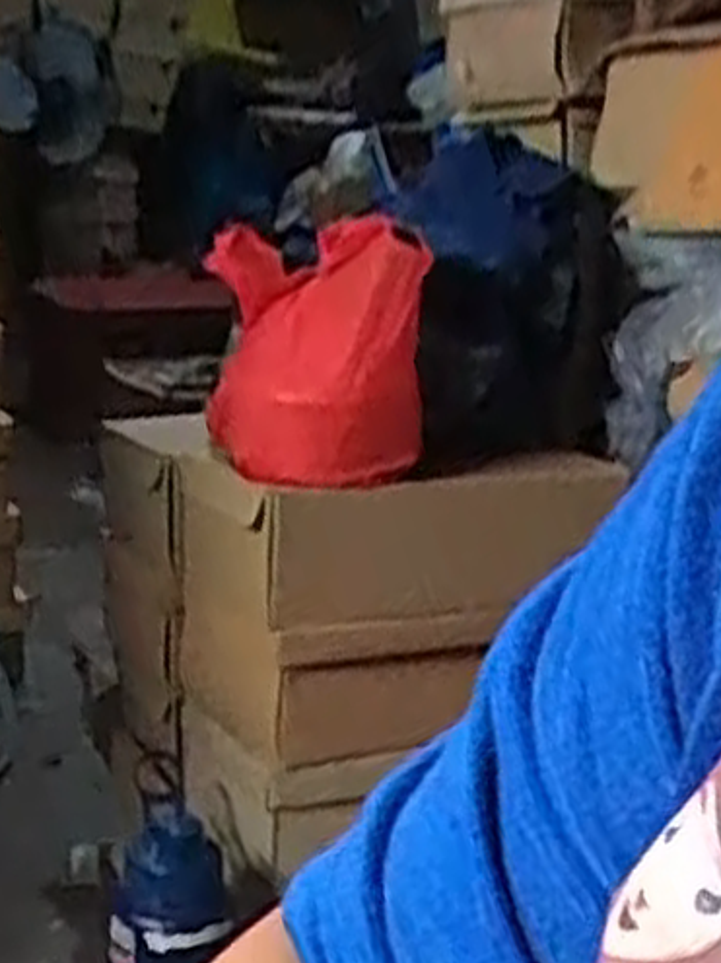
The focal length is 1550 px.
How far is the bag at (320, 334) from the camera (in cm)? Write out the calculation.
Edges: (337, 220), (335, 489)
Actual size ≈ 19.8 cm
Apparent size = sqrt((337 - 335)^2 + (489 - 220)^2) = 269 px
Depth = focal length * actual size / apparent size = 1550 * 19.8 / 269 = 114.1 cm
